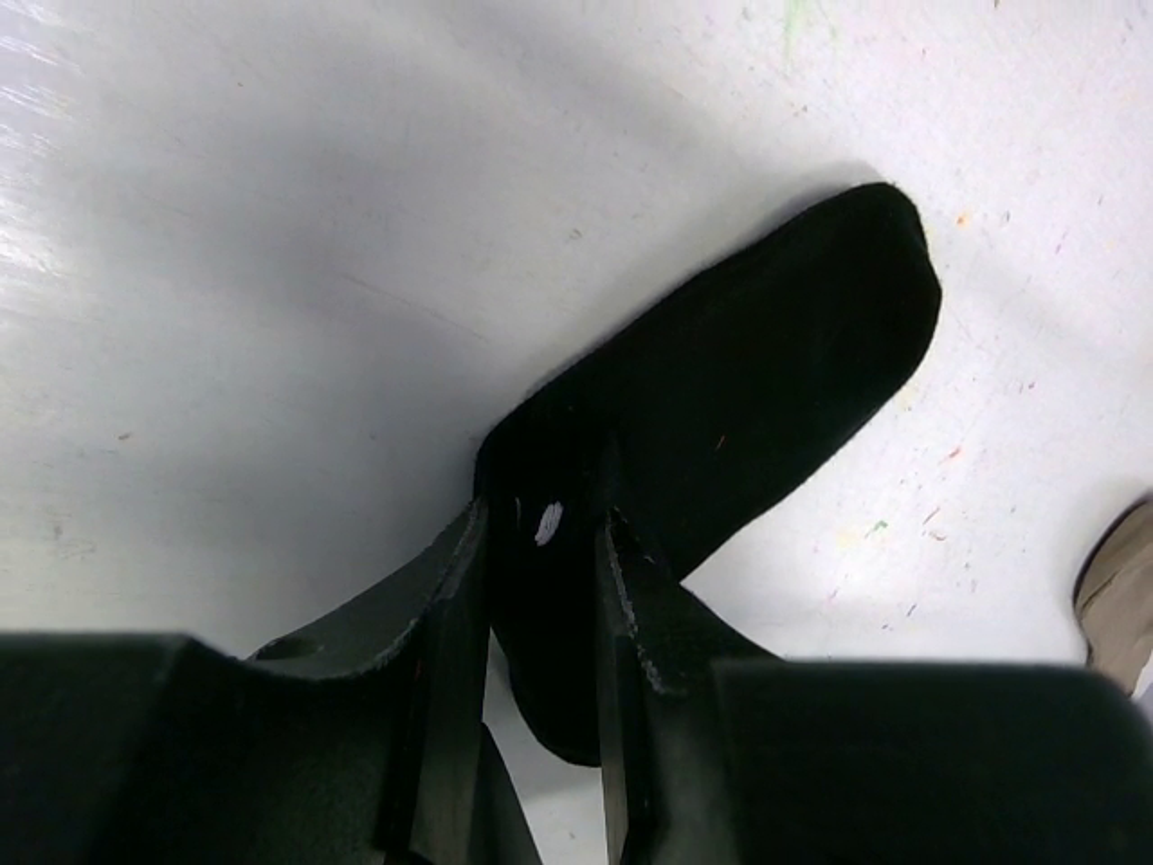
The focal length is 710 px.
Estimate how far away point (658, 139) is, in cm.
14.4
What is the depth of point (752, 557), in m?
0.225
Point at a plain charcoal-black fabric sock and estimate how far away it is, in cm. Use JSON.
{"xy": [753, 370], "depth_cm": 17.9}
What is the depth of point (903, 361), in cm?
20.4
